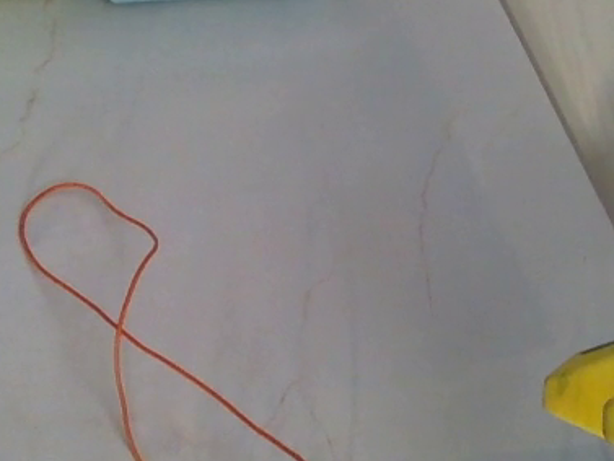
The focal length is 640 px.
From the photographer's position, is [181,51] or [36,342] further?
[181,51]

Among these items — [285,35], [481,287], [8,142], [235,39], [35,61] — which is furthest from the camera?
[481,287]

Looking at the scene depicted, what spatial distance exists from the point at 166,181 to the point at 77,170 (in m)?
0.045

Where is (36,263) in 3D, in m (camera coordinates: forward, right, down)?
(0.251, -0.109, 0.013)

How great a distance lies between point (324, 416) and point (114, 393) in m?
0.113

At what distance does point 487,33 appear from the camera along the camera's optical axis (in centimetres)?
60.6

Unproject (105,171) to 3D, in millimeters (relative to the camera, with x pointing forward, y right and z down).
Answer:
(287, -92, -27)

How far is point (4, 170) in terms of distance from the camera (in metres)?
0.256

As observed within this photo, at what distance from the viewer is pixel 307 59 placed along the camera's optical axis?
41.5cm

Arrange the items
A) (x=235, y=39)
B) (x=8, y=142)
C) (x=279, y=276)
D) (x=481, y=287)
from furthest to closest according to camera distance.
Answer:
(x=481, y=287), (x=235, y=39), (x=279, y=276), (x=8, y=142)

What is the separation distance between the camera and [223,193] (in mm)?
330

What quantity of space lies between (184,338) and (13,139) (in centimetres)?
11.2

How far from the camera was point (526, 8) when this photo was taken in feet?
2.175

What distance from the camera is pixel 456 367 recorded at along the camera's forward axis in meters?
0.403

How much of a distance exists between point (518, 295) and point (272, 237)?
0.746 feet

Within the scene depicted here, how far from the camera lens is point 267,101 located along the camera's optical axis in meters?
0.377

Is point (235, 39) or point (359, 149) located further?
point (359, 149)

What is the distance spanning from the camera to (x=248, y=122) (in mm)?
360

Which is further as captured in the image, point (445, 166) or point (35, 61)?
point (445, 166)

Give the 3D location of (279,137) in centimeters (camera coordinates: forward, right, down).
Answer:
(37.2, -1.6, -5.3)

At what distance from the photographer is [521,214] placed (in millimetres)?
525

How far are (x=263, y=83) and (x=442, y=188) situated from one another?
0.520 feet

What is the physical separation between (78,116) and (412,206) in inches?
9.00
